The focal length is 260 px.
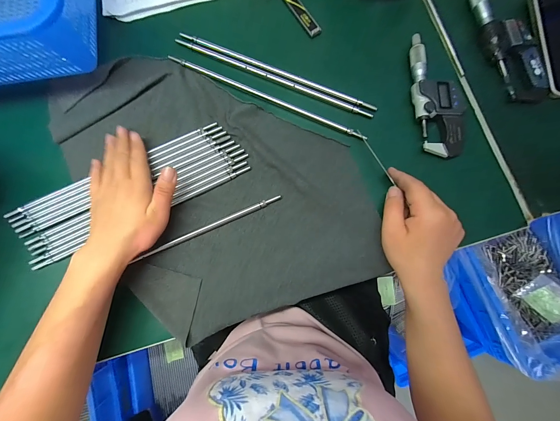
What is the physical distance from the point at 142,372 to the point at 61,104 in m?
0.92

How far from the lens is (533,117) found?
707 mm

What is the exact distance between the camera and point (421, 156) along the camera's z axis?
0.32 metres

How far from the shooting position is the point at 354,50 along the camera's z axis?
34.8 centimetres

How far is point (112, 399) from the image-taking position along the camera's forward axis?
812mm

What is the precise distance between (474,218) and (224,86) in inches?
13.94

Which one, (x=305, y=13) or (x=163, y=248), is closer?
(x=163, y=248)

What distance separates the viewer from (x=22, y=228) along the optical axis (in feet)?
1.03

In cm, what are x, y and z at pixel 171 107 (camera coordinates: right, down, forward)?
(-14.3, -13.6, 34.1)

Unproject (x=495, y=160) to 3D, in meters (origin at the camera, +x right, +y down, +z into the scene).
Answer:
(0.257, -0.060, 0.308)

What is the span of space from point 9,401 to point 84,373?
0.05m

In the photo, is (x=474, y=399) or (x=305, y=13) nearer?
(x=474, y=399)

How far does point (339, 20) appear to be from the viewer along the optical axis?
0.35m

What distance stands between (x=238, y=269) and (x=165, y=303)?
9.3cm

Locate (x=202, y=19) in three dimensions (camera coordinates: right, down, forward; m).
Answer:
(-0.111, -0.273, 0.369)

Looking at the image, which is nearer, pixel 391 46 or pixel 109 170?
pixel 109 170

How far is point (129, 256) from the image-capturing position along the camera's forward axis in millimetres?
263

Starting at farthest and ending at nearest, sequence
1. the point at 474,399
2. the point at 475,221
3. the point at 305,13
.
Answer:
the point at 305,13
the point at 475,221
the point at 474,399

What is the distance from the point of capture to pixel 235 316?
0.973 feet

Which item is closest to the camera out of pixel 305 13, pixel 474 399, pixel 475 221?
pixel 474 399

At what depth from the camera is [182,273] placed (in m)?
0.30

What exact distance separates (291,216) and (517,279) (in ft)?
2.76

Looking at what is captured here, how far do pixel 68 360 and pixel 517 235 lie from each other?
107.7cm
